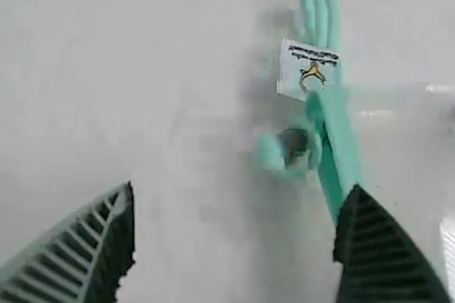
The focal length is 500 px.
(1) Planning a pinch grasp: is the small white tag seen at (308, 66) narrower than the 2.3 inches finger gap?
Solution: Yes.
(2) Tell me the distance between the camera and the small white tag seen at (308, 66). Measure in inches. Answer in a sentence.
Solution: Relative to the camera, the small white tag seen at (308, 66) sits at a depth of 8.5 inches.
